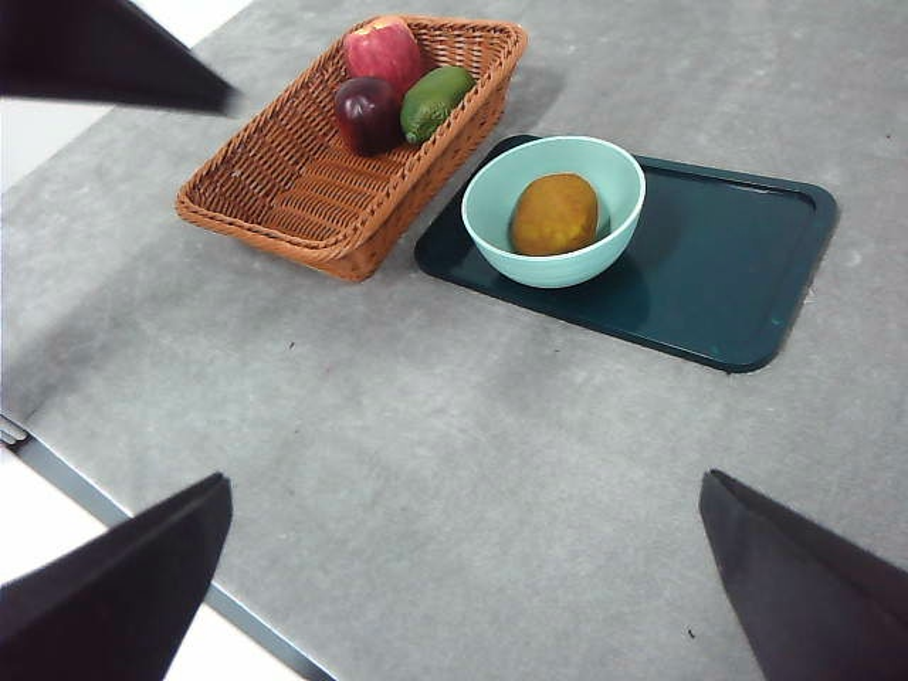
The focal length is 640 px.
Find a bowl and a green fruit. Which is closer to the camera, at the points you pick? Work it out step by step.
Bowl: at (600, 162), depth ≈ 44.0 cm
Green fruit: at (440, 91), depth ≈ 52.4 cm
Compare the depths: 44.0 < 52.4
Closer: bowl
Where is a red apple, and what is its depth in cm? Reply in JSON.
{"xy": [383, 50], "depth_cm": 56.2}
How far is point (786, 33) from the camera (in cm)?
56.1
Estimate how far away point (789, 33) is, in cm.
55.9
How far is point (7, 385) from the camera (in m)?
0.518
